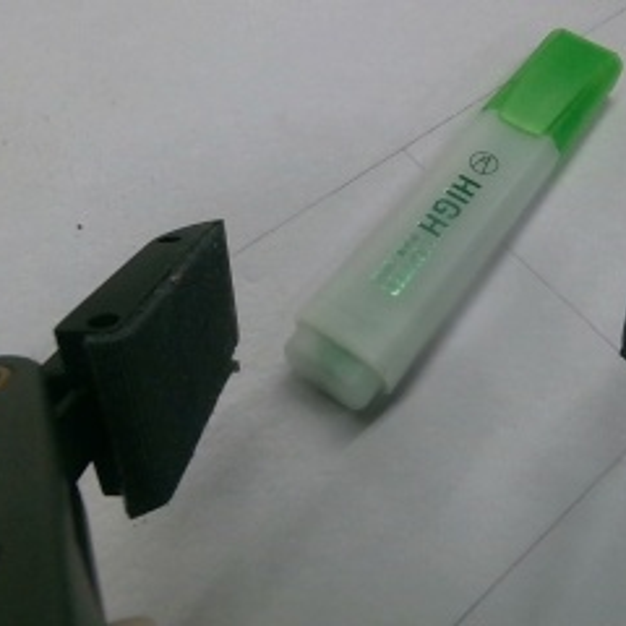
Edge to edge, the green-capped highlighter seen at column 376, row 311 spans 2.2 cm.
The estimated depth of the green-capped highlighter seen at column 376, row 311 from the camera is 11.6 cm.
